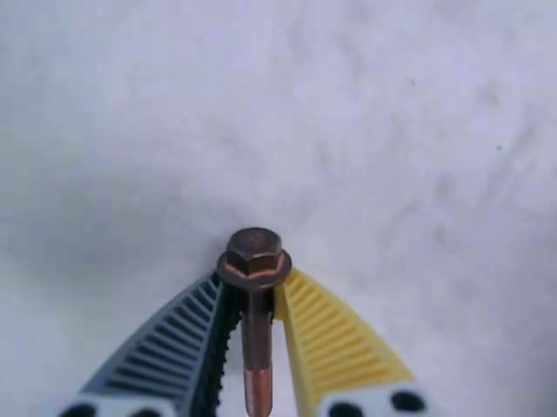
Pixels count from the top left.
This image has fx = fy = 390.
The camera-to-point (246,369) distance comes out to 0.130 meters.
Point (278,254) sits 0.112 meters from the camera.
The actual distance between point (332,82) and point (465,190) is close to 0.051 meters.
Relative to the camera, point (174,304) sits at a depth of 0.103 meters.
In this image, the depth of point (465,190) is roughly 0.115 meters.
